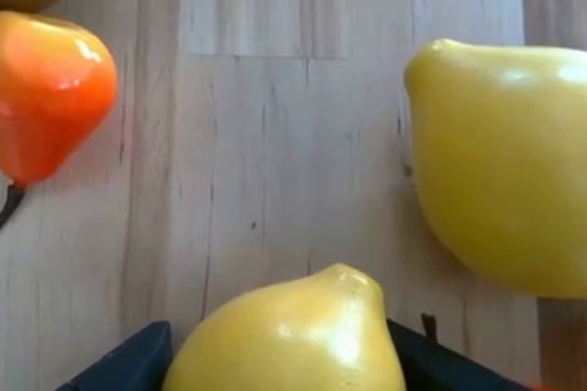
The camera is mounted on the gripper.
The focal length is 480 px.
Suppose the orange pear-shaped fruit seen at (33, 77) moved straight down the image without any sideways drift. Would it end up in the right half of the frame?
no

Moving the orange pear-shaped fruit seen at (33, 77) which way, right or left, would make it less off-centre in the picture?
right

